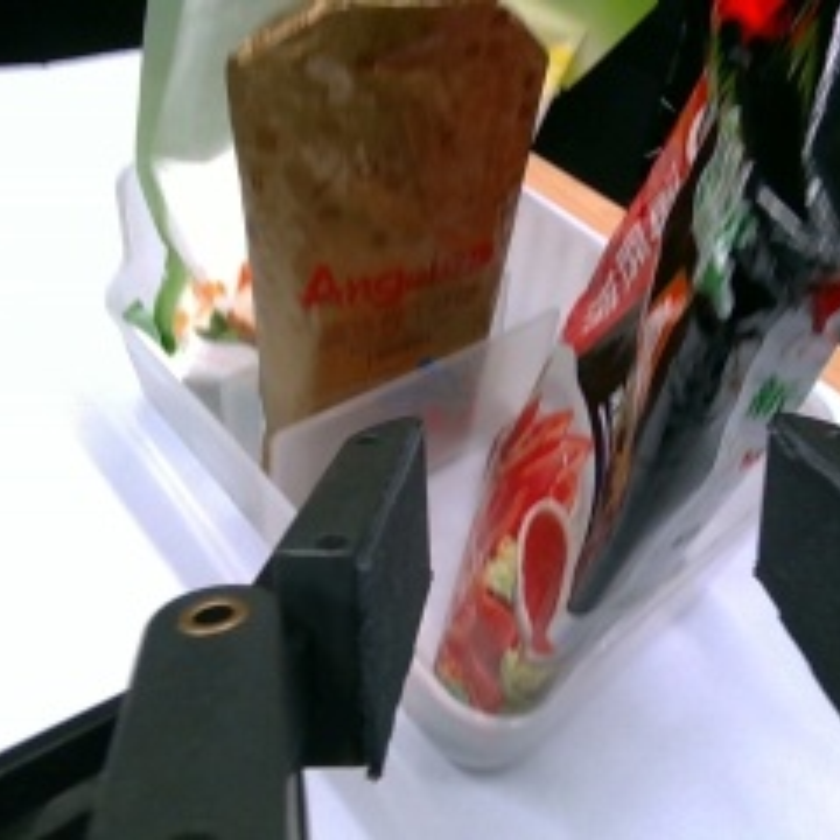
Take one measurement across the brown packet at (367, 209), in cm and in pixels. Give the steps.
True size ≈ 8.1 cm
Opposite edges: (246, 222), (517, 193)
Apparent size = sqrt((517 - 246)^2 + (222 - 193)^2) = 273 px
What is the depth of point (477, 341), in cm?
27.2
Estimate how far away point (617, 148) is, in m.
1.661
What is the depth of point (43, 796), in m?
0.062
